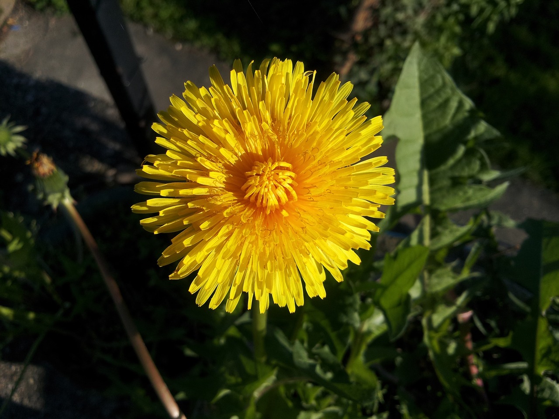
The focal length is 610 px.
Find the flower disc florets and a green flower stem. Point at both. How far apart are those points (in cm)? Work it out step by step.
Flower disc florets: at (264, 183), depth ≈ 11.1 cm
Green flower stem: at (259, 333), depth ≈ 12.1 cm
Gap across the image ≈ 2.9 cm
Depth gap = 12.1 - 11.1 = 1.0 cm
Straight-line distance = sqrt(gap across the image^2 + depth gap^2) = sqrt(2.9^2 + 1.0^2) = 3.1 cm
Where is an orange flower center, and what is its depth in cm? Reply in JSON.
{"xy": [270, 185], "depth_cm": 11.1}
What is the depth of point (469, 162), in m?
0.15
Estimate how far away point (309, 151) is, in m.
0.11
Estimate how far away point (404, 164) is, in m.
0.14
